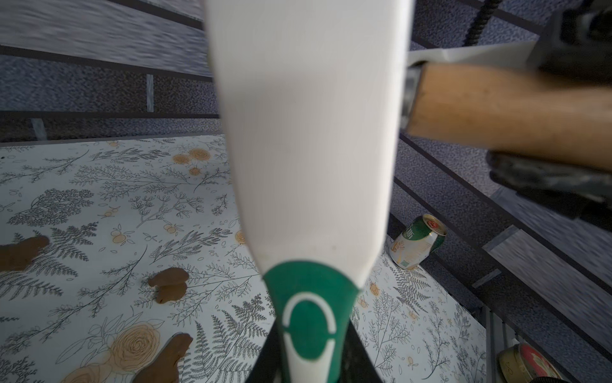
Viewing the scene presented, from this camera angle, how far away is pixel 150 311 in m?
0.240

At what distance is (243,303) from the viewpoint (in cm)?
28.8

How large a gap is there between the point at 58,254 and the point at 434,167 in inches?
25.71

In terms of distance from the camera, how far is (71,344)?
7.84 inches

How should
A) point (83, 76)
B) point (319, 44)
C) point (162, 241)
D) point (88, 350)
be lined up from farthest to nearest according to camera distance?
1. point (83, 76)
2. point (162, 241)
3. point (88, 350)
4. point (319, 44)

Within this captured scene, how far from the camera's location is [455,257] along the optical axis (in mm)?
533

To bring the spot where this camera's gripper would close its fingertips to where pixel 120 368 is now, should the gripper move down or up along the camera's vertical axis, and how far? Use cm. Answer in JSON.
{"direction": "down", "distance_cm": 10.7}

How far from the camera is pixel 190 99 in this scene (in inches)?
18.87

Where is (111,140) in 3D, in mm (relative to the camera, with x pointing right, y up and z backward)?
(-355, 83, -384)

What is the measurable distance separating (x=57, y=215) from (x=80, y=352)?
16.5 cm

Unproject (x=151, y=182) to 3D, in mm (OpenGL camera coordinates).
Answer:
(-263, 12, -358)

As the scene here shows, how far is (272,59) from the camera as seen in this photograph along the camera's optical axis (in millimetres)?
41

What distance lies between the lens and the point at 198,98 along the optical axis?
0.491 metres

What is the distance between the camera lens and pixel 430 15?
45.7 centimetres

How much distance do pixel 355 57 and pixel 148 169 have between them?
0.439 meters

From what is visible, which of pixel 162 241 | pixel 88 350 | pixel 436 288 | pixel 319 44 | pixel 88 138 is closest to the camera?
pixel 319 44

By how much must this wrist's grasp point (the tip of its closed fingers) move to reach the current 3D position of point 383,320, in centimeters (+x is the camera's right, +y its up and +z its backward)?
(12.5, -15.6, -26.8)

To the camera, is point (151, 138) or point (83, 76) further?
point (151, 138)

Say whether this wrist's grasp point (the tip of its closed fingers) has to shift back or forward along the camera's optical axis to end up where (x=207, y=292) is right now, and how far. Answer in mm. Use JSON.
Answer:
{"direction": "forward", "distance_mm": 183}

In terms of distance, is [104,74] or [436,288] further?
[436,288]

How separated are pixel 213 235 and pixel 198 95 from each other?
32.0cm

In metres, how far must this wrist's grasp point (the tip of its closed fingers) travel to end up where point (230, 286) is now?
0.240

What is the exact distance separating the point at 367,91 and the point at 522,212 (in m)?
0.580

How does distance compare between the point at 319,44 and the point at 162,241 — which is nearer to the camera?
the point at 319,44

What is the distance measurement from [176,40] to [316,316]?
51.1 centimetres

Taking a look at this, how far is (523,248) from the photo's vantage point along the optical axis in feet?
1.471

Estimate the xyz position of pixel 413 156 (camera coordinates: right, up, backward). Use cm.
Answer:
(26.1, 7.9, -53.6)
